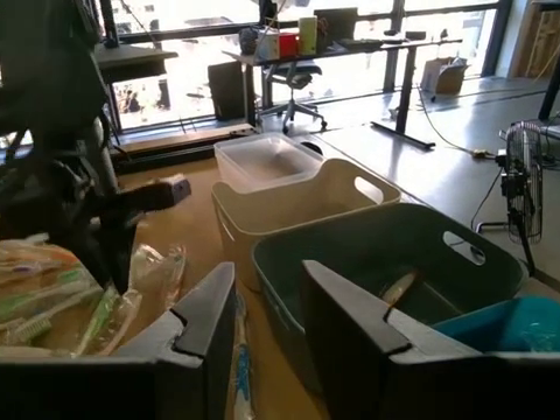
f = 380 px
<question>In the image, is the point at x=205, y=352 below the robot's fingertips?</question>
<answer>Yep</answer>
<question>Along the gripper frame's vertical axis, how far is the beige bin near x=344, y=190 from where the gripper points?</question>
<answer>Down: 10 centimeters</answer>
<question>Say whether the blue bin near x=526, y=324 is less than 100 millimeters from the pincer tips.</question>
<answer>Nope</answer>
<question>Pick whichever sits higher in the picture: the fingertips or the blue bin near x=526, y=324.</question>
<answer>The fingertips</answer>
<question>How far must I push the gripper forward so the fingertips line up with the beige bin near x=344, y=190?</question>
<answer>40 centimeters</answer>
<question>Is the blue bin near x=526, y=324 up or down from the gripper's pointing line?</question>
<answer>Down</answer>
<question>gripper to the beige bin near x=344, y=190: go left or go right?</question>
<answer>Right</answer>
